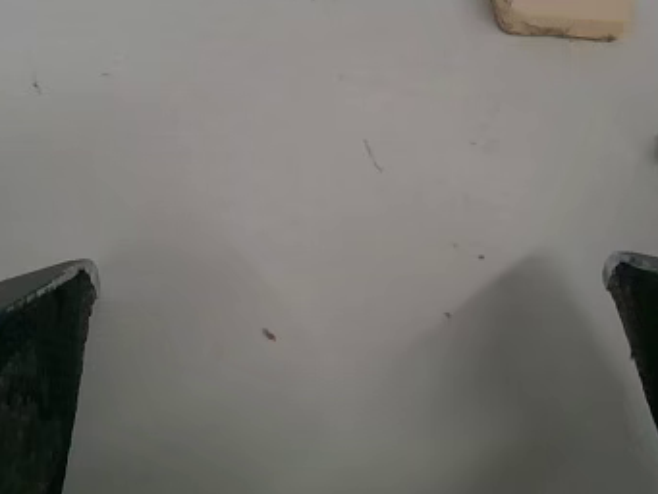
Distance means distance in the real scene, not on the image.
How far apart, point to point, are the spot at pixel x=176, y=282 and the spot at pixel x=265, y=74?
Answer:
about 4.5cm
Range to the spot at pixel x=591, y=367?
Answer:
about 11.0cm
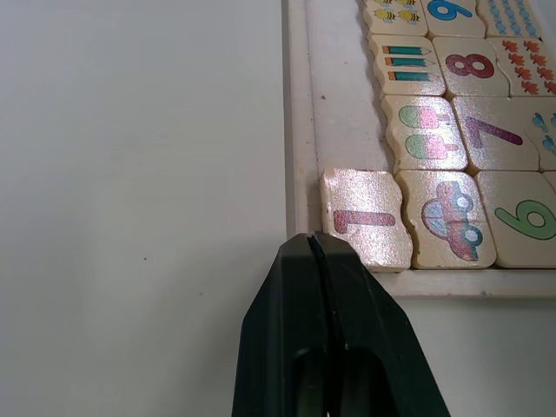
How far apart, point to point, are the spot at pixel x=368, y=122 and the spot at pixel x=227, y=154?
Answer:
about 5.7cm
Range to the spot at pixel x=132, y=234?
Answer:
about 11.2cm
